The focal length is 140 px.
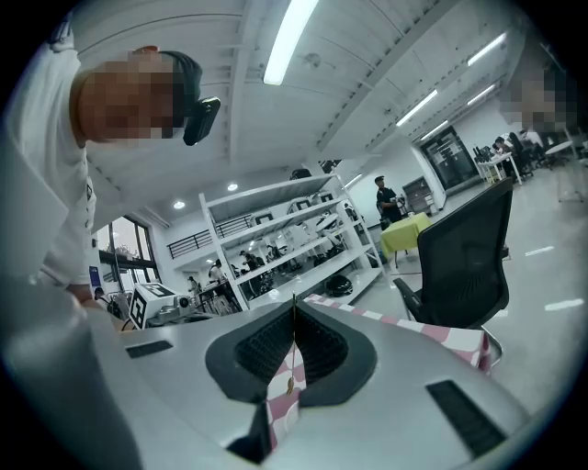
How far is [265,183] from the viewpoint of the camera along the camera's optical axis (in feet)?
18.625

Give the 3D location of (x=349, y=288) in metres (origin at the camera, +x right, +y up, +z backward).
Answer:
(0.751, -0.746, -1.758)

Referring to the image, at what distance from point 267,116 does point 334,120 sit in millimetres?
1398

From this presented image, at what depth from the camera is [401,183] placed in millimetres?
4166

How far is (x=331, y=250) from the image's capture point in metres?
2.646

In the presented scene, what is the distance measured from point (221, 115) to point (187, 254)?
749.8 cm

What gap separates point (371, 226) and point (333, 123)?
15.938 feet

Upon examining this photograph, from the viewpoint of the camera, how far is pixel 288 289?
1670mm

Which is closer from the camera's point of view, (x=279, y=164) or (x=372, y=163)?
(x=279, y=164)

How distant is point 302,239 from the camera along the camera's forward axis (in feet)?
19.521

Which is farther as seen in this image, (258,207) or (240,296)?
(258,207)

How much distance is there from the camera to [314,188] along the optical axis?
93.27 inches

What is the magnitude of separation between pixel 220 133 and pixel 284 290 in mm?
2350

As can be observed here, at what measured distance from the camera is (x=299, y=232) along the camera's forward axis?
19.610 ft

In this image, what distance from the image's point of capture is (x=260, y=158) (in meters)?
2.334

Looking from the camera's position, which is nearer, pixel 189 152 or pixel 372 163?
pixel 189 152

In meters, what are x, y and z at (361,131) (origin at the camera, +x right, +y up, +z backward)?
(1.701, 2.617, -2.863)

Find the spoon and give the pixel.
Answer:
(290, 386)
